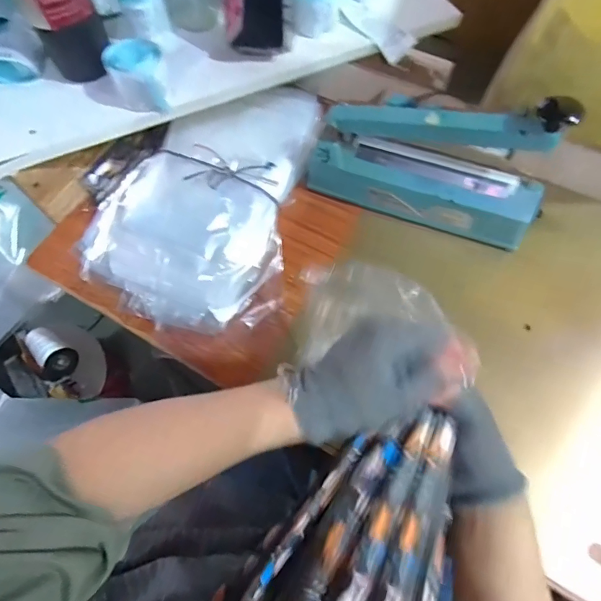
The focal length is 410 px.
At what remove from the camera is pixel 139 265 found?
21.76 inches

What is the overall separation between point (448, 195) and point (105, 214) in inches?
18.37

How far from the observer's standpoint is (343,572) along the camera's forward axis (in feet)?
0.923

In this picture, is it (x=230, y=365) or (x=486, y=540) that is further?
(x=230, y=365)

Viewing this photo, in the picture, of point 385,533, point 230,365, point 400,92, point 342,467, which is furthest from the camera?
point 400,92

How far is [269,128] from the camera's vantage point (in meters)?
0.655

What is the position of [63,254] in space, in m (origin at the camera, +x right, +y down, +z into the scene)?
(-0.335, -0.066, 0.585)

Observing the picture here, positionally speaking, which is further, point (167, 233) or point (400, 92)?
point (400, 92)

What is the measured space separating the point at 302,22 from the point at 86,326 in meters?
0.862

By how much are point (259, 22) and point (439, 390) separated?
528 mm

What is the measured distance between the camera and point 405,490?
29.4 centimetres

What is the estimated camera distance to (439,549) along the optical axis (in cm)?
30.1

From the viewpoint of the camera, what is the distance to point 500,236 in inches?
21.89

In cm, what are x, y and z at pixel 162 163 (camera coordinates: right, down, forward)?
(-19.5, -19.3, 58.5)

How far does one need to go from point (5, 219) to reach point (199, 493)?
625 mm

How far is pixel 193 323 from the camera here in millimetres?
531

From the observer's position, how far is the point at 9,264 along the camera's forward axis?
0.739m

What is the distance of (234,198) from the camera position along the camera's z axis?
558mm

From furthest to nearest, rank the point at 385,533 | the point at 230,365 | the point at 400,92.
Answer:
the point at 400,92, the point at 230,365, the point at 385,533

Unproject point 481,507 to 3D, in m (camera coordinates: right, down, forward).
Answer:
(0.136, 0.156, 0.312)

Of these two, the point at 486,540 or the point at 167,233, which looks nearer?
the point at 486,540

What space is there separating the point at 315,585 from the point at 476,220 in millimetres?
456

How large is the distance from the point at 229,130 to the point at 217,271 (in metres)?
0.250
